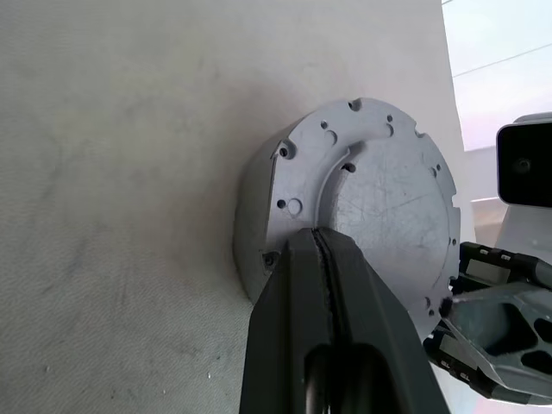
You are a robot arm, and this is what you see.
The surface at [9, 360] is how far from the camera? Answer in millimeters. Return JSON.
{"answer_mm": 74}
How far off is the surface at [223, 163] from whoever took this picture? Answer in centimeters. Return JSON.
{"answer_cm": 12.8}
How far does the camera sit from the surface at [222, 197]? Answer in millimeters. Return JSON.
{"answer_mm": 125}
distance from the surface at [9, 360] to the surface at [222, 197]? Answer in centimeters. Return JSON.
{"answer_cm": 7.4}
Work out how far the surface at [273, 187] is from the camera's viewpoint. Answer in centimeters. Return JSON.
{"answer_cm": 9.9}
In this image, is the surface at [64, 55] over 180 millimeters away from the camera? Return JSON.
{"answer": false}
